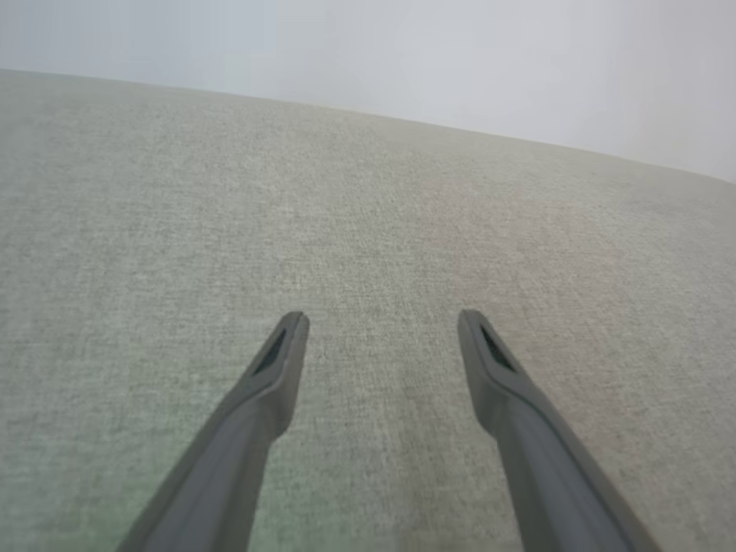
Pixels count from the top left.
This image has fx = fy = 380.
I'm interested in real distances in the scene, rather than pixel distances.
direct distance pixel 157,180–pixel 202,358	0.098m
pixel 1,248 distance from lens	0.124m
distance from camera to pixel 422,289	0.151m
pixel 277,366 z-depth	0.083m
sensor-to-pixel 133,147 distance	0.184m
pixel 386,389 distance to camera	0.117m
